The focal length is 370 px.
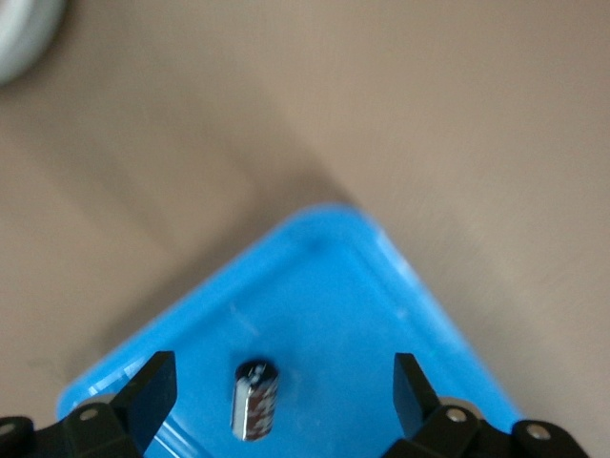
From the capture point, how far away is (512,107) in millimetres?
212

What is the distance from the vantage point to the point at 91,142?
9.04 inches

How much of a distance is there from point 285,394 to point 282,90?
0.214m

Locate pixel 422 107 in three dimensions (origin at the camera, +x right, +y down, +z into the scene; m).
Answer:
(0.067, -0.073, 0.215)

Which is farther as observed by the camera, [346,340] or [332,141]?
[346,340]

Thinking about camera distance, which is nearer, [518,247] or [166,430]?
[518,247]

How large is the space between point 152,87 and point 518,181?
22.9cm

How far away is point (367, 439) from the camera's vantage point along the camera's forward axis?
0.286 meters

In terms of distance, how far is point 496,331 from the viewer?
0.836 feet

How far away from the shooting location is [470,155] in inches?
8.71

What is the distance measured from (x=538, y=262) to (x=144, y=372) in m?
0.237

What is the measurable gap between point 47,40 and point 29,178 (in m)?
0.087

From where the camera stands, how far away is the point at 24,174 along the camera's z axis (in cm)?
23.8

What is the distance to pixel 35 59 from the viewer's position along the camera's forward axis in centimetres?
21.4

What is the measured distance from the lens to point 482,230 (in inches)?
9.23

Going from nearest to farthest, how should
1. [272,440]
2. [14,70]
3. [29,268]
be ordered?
[14,70]
[29,268]
[272,440]

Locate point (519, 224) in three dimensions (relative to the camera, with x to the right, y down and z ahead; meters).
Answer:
(0.134, -0.005, 0.232)
